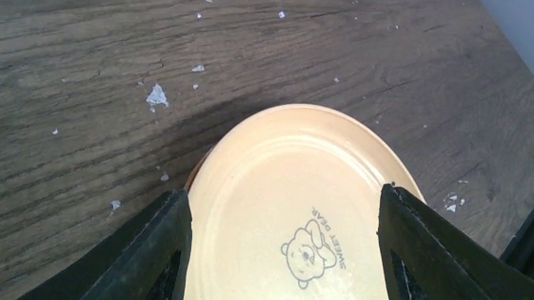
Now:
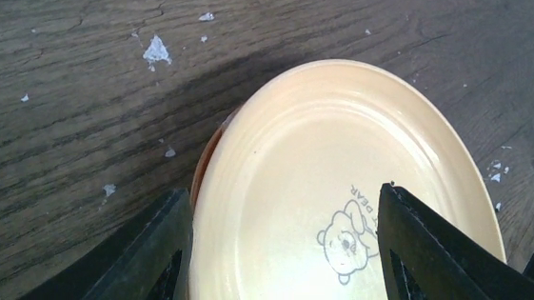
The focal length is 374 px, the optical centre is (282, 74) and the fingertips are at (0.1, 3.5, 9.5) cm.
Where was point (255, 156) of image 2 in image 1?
[232, 180]
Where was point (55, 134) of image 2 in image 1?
[76, 160]
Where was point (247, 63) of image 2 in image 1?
[231, 106]
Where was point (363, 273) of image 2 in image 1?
[319, 281]
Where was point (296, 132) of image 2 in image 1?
[266, 162]
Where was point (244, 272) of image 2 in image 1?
[218, 275]
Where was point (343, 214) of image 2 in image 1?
[304, 231]
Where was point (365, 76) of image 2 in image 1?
[326, 118]
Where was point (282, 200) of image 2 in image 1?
[252, 217]
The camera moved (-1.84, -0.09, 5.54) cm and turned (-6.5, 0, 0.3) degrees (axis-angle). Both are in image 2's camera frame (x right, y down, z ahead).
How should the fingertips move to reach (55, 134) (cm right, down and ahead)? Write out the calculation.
Match in image 1: (76, 160)
Lens distortion: small
With the camera's turn undone = (76, 160) rotated by (6.5, 0, -0.3) degrees = (80, 117)
Disparity in x = 80 - 55 = 25 px
Pixels from centre = 80 - 282 = -202 px
Depth = (focal length · move right - pixels from centre · move ahead) / disparity = (374 · (-1.84) - (-202) · 5.54) / 25 = (-688.16 - (-1119.08)) / 25 = 430.92 / 25 = 17.2 cm
Right of the camera = (x - centre x) · depth / focal length = (55 - 282) · 17.2 / 374 = -10.4 cm
Down from the camera = (y - centre y) · depth / focal length = (134 - 74) · 17.2 / 374 = 2.8 cm
Offset = (right, down, depth) - fingertips = (-10.4, 2.8, 17.2) - (0.1, 3.5, 9.5) = (-10.5, -0.7, 7.7) cm
Between the fingers? no
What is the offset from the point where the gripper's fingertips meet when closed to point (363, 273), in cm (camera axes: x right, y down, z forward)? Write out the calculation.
Match in image 1: (319, 281)
Lens distortion: small
With the camera's turn undone = (319, 281) rotated by (6.5, 0, -0.3) degrees = (318, 228)
Disparity in x = 318 - 363 = -45 px
Pixels from centre = 318 - 282 = 36 px
Depth = (focal length · move right - pixels from centre · move ahead) / disparity = (374 · (-1.84) - 36 · 5.54) / (-45) = (-688.16 - 199.44) / (-45) = -887.6 / (-45) = 19.7 cm
Right of the camera = (x - centre x) · depth / focal length = (363 - 282) · 19.7 / 374 = 4.3 cm
Down from the camera = (y - centre y) · depth / focal length = (273 - 74) · 19.7 / 374 = 10.5 cm
Offset = (right, down, depth) - fingertips = (4.3, 10.5, 19.7) - (0.1, 3.5, 9.5) = (4.2, 7.0, 10.2) cm
Between the fingers? no
